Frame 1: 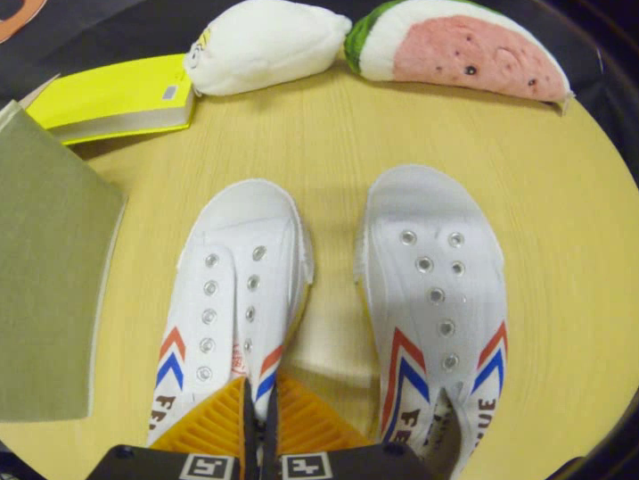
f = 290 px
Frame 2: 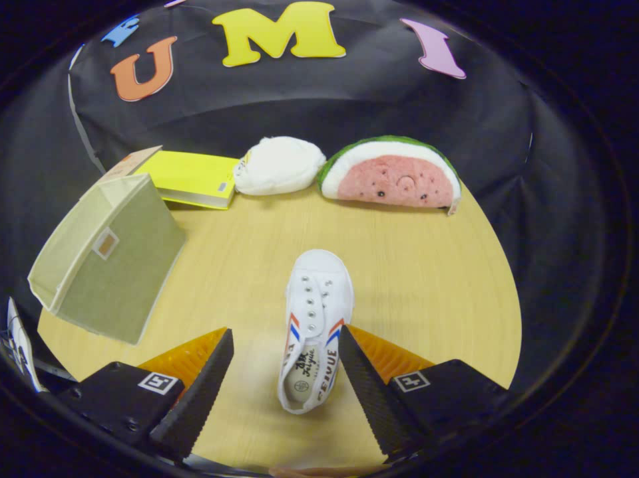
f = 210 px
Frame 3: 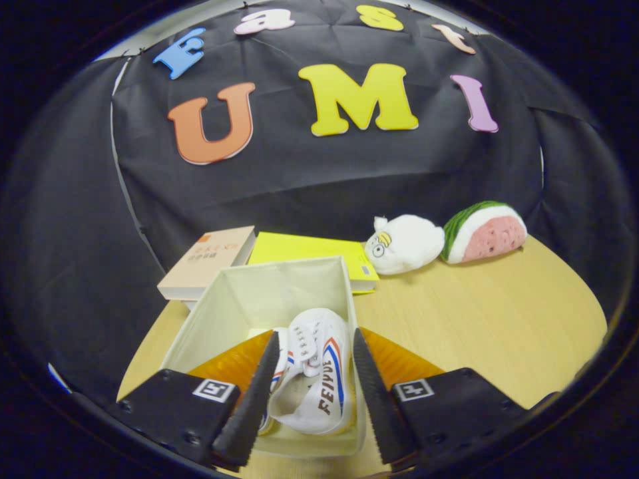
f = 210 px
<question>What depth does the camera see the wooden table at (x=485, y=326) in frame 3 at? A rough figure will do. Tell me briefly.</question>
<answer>It's roughly 268 mm from the lens.</answer>
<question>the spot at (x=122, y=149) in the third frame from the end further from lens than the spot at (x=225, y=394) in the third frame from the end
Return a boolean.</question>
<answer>True</answer>
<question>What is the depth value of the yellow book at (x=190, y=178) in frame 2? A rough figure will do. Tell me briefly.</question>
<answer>Estimated at 402 mm.</answer>
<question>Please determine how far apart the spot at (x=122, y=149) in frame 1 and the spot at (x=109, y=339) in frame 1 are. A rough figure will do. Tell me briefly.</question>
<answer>Around 278 mm, point to point.</answer>
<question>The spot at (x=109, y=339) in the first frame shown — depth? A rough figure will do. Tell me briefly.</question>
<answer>Depth: 183 mm.</answer>
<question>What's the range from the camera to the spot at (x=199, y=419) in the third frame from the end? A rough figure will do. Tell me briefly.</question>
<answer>Approximately 86 mm.</answer>
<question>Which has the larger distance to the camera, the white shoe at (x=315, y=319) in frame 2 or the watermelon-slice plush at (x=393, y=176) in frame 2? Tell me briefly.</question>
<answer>the watermelon-slice plush</answer>
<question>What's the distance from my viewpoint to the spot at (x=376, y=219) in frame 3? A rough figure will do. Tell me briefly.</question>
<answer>About 555 mm from the camera.</answer>
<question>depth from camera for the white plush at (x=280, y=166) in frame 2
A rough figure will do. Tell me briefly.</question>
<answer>389 mm or so.</answer>
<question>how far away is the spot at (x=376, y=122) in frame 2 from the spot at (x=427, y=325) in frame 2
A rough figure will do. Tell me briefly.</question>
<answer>It comes to 633 mm.</answer>
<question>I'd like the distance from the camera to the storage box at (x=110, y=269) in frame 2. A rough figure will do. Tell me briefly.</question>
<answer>The depth is 185 mm.</answer>
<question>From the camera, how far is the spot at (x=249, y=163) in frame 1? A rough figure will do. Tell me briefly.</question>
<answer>Estimated at 266 mm.</answer>
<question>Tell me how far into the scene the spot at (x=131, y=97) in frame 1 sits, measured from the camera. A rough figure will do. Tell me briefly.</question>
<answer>The camera is 239 mm from the spot at (x=131, y=97) in frame 1.</answer>
